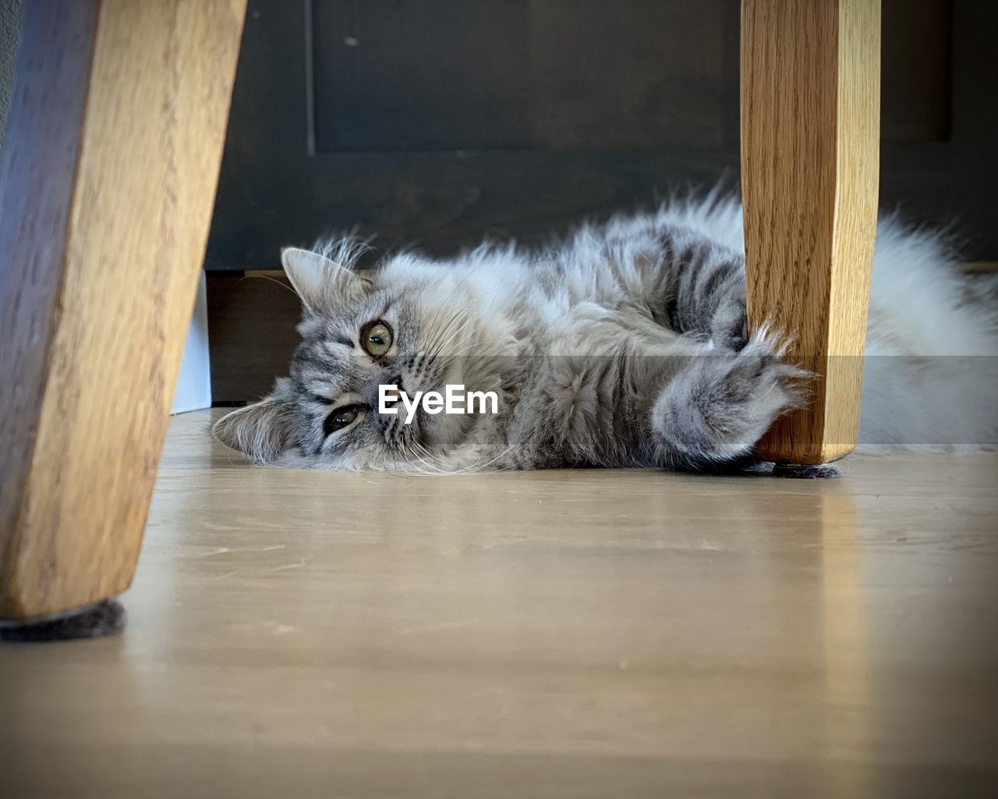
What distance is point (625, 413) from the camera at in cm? 70.1 cm
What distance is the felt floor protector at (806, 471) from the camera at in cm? 64.1 cm
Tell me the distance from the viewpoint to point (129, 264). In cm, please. 42.0 cm
